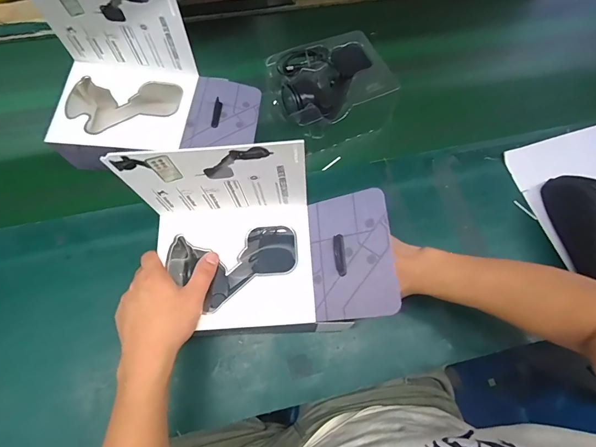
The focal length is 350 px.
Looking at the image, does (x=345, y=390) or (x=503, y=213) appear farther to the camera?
(x=503, y=213)

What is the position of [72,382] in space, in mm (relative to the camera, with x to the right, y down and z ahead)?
(-304, 214, 476)

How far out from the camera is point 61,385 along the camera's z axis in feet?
1.551

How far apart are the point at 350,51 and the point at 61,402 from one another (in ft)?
2.268

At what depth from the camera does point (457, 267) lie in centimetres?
43.7

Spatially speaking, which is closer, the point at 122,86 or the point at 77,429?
the point at 77,429

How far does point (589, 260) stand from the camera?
531 mm

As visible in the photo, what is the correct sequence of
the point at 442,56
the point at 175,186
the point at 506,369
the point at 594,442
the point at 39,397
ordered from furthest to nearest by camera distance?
the point at 506,369, the point at 442,56, the point at 39,397, the point at 175,186, the point at 594,442

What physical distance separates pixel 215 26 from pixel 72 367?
2.336ft

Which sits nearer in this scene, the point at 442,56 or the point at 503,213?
the point at 503,213

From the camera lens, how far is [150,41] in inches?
20.07

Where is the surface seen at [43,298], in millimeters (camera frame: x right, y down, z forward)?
(-362, 106, 502)

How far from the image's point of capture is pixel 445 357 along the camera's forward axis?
1.677 ft

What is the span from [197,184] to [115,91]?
0.912 feet

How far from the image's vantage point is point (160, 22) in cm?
47.5

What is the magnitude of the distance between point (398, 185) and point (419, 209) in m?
0.053

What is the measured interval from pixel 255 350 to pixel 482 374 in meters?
1.044

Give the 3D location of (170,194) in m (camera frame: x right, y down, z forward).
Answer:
(-0.151, -0.034, 0.417)

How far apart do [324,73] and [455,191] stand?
12.08 inches

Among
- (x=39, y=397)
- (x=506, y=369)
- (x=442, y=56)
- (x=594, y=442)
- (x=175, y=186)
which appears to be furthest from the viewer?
(x=506, y=369)

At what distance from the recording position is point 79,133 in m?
0.514

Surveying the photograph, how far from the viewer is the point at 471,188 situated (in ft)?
1.956

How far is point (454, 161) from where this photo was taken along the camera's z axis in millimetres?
617
